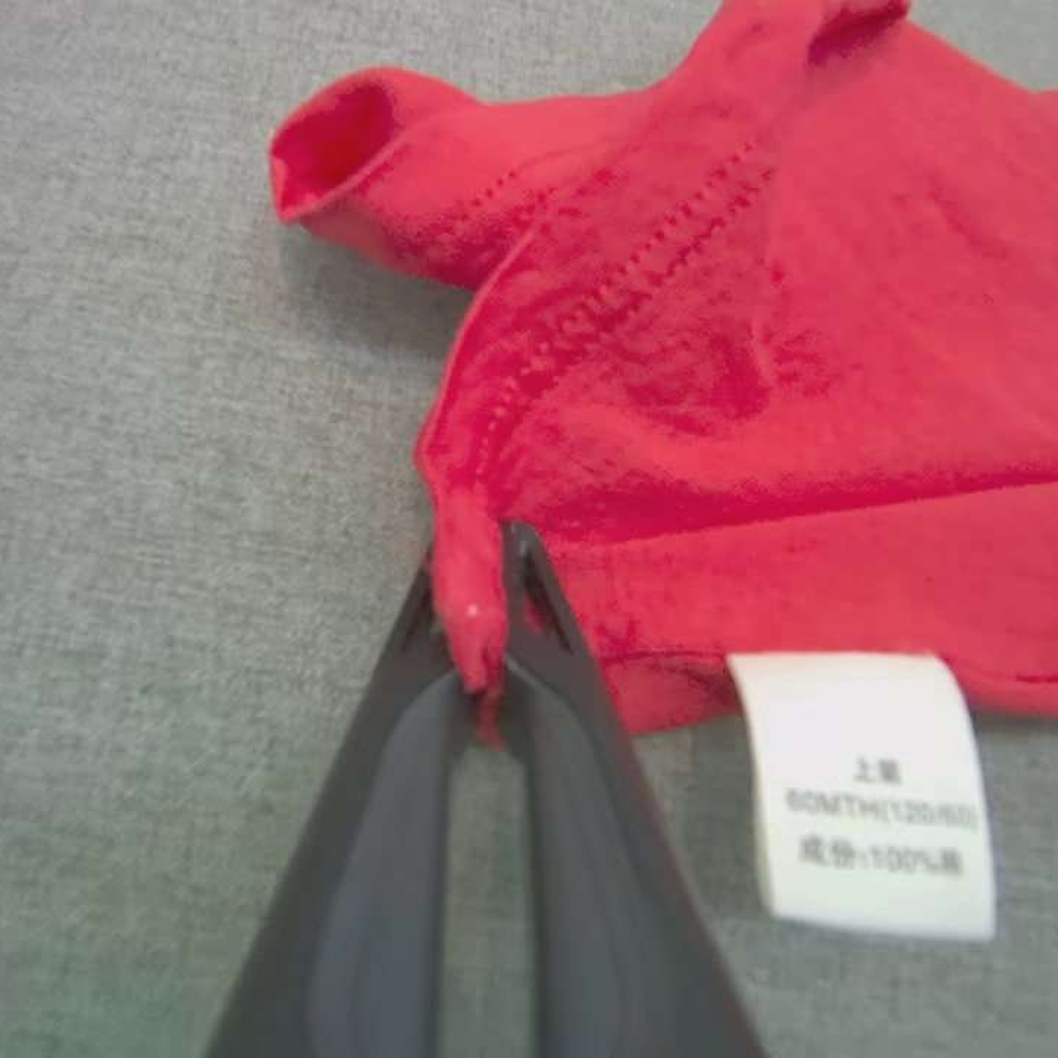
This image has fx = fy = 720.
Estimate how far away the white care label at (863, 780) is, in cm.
8.1
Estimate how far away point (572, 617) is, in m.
0.085
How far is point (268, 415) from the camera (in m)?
0.106
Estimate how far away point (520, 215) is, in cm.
9.8
